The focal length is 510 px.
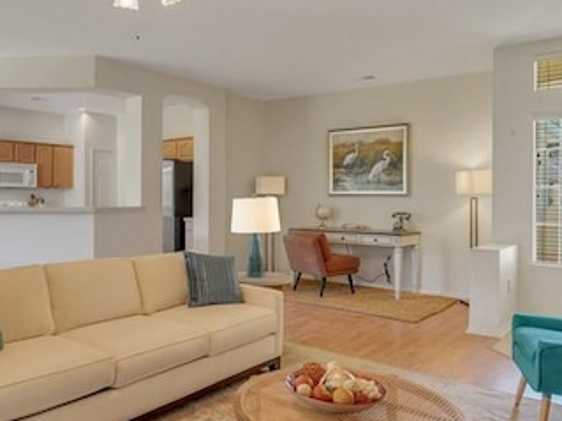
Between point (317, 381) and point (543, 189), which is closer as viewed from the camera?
point (317, 381)

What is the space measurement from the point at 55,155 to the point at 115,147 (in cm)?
114

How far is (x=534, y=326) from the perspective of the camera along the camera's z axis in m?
3.22

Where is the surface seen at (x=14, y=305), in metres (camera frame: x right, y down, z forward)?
(-1.41, 0.51, 2.54)

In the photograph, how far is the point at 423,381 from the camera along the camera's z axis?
359 centimetres

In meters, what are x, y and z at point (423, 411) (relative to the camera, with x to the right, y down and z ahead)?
(0.54, 0.79, 2.16)

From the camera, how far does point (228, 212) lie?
7069mm

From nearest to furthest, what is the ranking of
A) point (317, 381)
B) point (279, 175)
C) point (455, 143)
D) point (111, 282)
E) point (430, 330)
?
point (317, 381), point (111, 282), point (430, 330), point (455, 143), point (279, 175)

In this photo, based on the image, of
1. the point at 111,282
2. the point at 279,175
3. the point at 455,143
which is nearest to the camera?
the point at 111,282

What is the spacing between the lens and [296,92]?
7313 mm

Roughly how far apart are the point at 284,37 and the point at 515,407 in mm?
3281

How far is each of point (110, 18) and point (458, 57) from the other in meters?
3.61

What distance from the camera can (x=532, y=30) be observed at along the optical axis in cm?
477

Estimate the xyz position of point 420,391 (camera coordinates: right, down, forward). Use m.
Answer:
(0.57, 0.77, 2.35)

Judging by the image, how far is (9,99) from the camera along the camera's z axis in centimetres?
680

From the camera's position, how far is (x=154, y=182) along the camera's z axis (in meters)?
5.66

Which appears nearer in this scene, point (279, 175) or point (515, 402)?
point (515, 402)

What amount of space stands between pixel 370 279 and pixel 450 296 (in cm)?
99

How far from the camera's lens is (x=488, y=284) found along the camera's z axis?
484 cm

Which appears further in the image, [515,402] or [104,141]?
[104,141]

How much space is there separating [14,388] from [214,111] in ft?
16.8

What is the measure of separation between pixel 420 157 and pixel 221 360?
4.51 metres

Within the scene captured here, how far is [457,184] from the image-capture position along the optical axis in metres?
6.18
